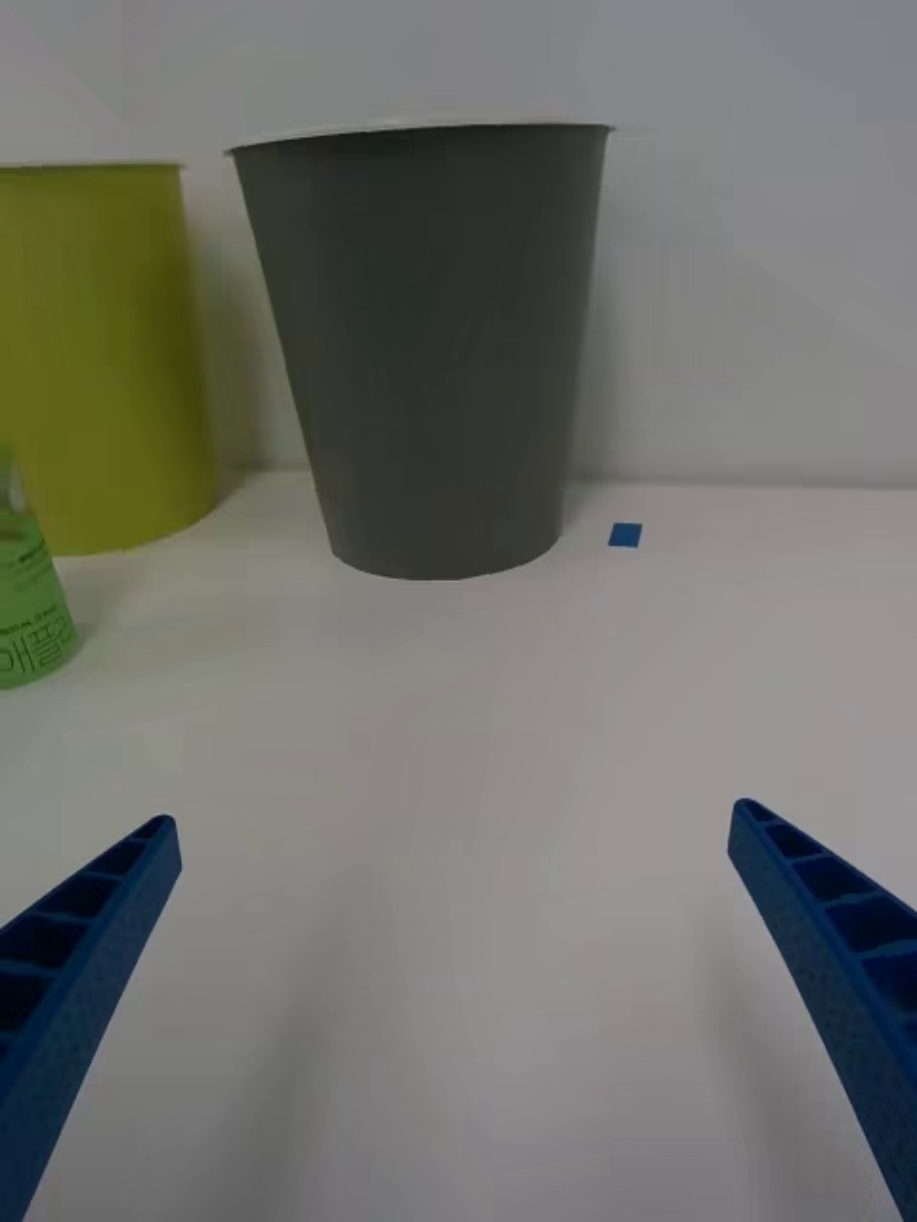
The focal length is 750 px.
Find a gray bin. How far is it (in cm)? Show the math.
Location: (430, 346)
Opposite edges: (418, 128), (434, 580)
Span in pixels = √((434 − 418)² + (580 − 128)²) = 452 px
True span ≈ 22.7 cm
Distance from the camera = focal length × true span ÷ span in pixels = 750 × 22.7 ÷ 452 = 37.7 cm
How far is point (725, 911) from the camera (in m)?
0.236
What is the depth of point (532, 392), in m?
0.403
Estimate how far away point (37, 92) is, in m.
0.535
